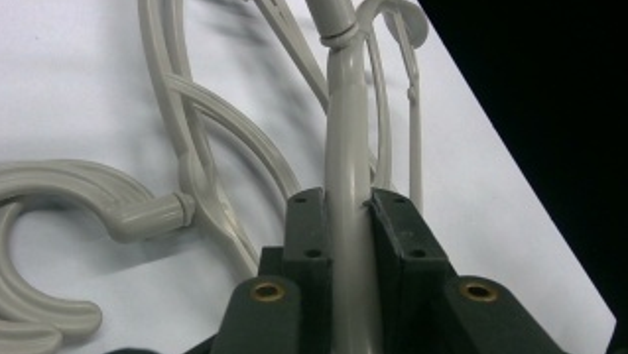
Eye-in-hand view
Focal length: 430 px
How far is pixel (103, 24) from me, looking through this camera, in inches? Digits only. 8.4
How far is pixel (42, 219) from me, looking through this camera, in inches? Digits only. 5.9
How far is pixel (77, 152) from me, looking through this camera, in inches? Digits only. 6.7
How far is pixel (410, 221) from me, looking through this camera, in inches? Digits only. 3.7
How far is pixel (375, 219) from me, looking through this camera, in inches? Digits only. 4.1
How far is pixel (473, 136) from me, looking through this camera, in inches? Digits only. 18.5
